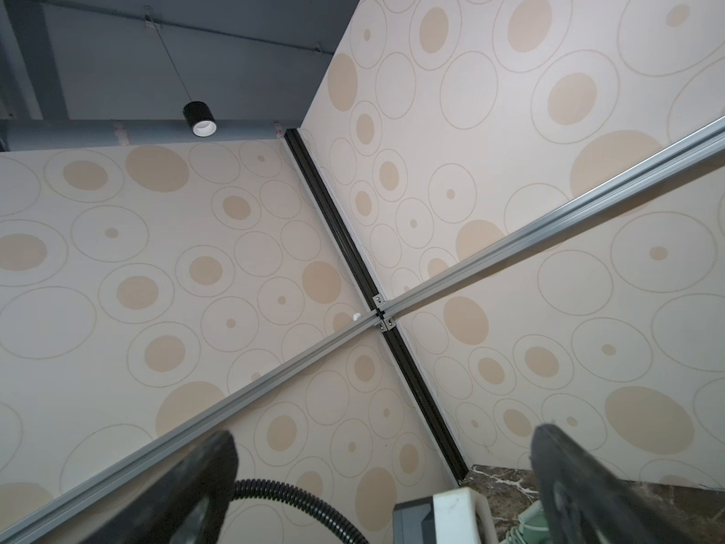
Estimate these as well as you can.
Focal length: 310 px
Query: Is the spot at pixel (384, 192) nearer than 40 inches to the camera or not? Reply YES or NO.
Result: YES
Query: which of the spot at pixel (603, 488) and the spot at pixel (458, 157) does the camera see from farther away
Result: The spot at pixel (458, 157)
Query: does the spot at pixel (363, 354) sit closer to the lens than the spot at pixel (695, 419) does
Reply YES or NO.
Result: NO
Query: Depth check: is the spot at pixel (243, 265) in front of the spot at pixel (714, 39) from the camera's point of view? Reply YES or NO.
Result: NO
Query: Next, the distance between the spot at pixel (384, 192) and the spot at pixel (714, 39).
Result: 20.3 inches
